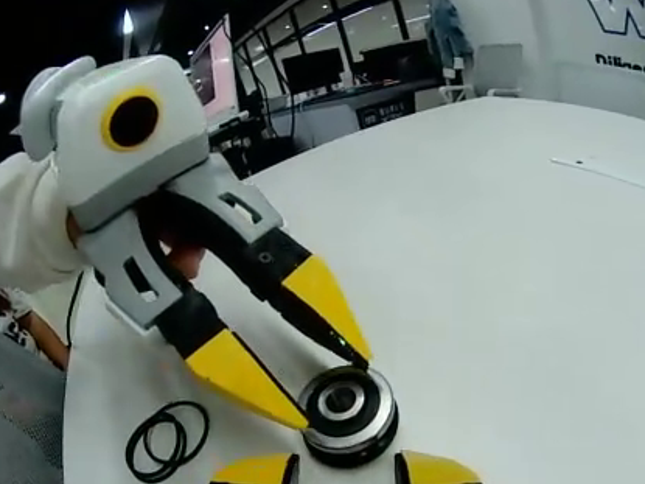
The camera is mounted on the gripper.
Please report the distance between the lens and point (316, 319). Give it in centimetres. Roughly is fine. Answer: Depth: 13 centimetres.
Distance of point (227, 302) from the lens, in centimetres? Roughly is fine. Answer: I'd estimate 25 centimetres.
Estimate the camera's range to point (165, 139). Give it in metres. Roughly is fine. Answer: The depth is 0.13 metres.
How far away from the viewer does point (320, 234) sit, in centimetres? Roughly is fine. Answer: About 30 centimetres from the camera.
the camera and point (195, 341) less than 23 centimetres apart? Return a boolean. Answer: True
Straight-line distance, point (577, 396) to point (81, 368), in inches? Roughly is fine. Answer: Just about 15 inches.
